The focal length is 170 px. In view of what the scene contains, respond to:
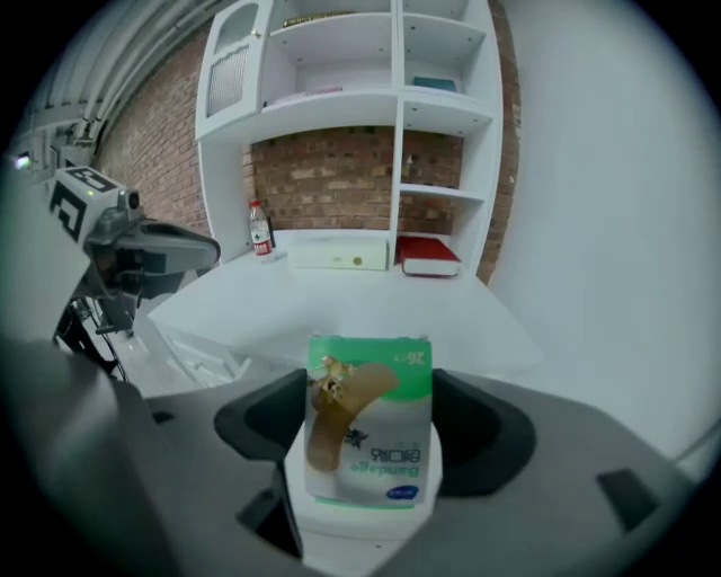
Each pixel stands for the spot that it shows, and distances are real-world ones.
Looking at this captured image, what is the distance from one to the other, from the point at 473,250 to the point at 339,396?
57.8 centimetres

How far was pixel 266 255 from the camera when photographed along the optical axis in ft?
1.896

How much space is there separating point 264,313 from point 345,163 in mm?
690

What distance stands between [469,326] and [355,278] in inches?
12.53

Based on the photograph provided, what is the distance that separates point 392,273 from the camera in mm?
524

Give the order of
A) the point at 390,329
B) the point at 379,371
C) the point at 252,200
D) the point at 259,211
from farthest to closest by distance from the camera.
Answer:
the point at 252,200 > the point at 259,211 > the point at 390,329 > the point at 379,371

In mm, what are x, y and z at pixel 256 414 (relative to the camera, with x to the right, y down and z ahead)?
(-39, 46, 46)

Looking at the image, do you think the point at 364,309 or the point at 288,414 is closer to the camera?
the point at 288,414

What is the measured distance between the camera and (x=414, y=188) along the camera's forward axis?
0.420 m

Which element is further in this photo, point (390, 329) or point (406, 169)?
point (406, 169)

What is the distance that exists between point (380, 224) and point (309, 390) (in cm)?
78.7

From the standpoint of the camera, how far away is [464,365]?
0.802 feet

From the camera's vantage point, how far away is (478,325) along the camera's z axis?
0.324m

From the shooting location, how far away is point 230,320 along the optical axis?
32.3 cm

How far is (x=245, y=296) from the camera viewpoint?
0.404 metres

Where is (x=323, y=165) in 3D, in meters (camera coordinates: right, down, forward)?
(-0.188, -0.548, 0.661)

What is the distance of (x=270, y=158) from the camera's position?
648 mm

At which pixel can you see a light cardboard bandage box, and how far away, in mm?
(371, 433), 70 mm
